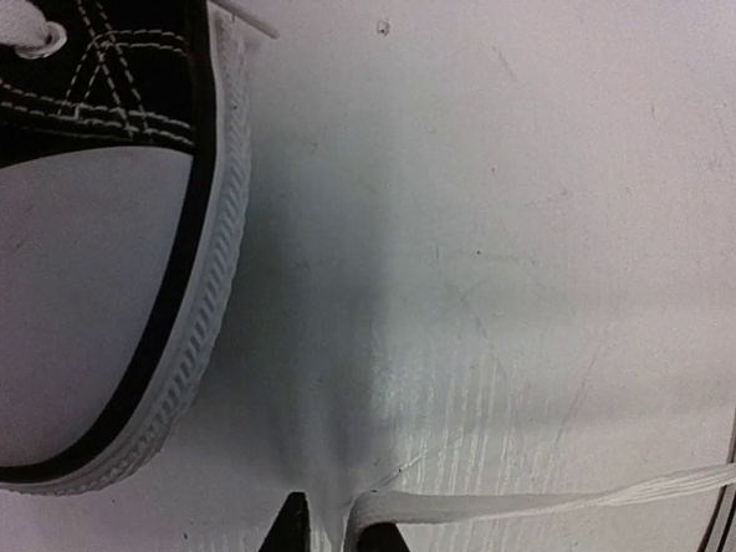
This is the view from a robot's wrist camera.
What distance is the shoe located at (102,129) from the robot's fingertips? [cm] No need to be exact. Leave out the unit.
9
